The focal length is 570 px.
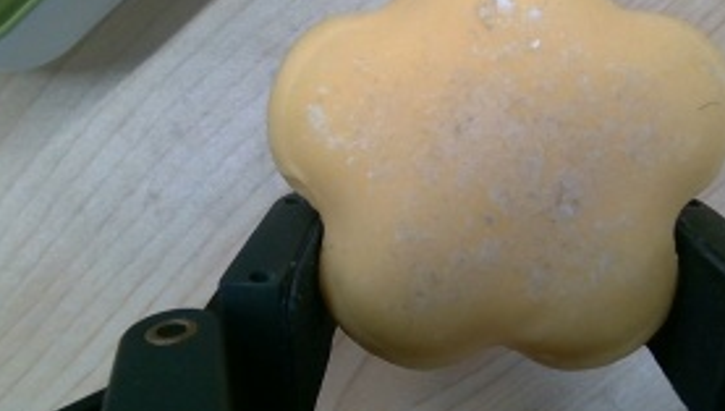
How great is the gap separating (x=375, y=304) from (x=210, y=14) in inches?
3.54

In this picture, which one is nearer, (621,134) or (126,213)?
(621,134)

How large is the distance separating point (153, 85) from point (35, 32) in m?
0.027

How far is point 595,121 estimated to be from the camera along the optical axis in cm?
6.8

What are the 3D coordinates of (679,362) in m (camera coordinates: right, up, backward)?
(0.046, -0.023, -0.076)

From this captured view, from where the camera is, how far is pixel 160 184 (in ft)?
0.458

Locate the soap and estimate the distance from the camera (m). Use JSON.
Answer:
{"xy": [501, 142], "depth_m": 0.069}

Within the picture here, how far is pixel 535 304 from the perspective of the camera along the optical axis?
7.1cm

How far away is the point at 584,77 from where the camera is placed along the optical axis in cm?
6.7

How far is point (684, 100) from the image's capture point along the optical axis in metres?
0.067

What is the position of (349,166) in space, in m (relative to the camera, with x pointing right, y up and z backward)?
(-0.001, 0.005, -0.073)

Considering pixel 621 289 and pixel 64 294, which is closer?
pixel 621 289

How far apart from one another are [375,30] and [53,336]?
0.389 ft

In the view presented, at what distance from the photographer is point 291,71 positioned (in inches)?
3.02

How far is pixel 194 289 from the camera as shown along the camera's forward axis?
141 mm

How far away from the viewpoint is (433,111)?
0.070 meters

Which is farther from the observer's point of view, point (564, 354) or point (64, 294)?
point (64, 294)

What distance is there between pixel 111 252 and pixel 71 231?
1.0cm
